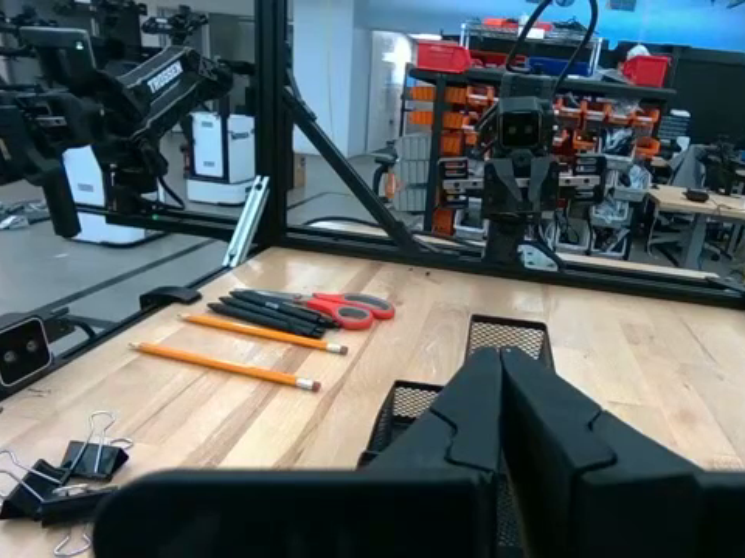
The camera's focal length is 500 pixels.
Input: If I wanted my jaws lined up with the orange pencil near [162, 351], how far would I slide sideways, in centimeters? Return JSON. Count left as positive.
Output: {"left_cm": 26.2}
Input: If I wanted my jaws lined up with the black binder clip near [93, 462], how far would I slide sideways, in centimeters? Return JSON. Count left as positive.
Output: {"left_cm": 22.5}
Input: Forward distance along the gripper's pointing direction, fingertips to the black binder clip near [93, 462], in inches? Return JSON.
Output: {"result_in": 5.8}
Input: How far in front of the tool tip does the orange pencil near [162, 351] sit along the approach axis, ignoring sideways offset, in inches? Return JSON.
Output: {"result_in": 11.6}
